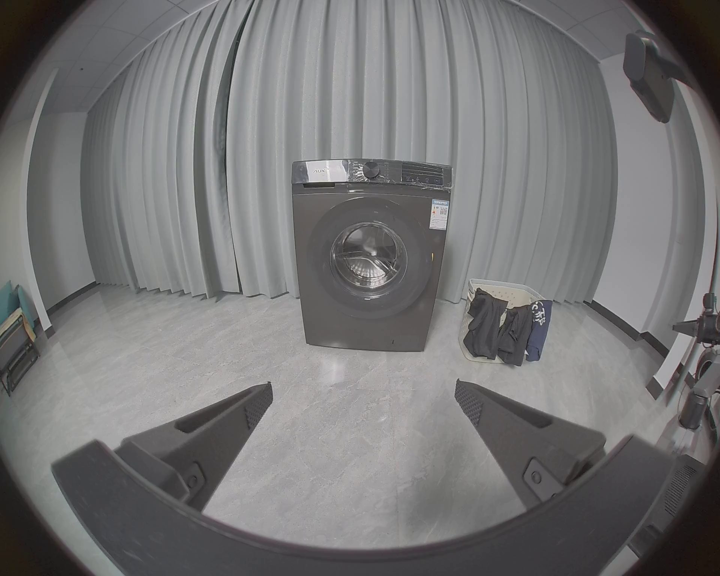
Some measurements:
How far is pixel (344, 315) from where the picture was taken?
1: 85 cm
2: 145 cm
1
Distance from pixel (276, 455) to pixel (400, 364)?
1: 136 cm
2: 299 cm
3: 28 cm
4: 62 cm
4
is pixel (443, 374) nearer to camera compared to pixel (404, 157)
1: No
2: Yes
2
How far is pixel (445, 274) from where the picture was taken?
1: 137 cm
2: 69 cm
1
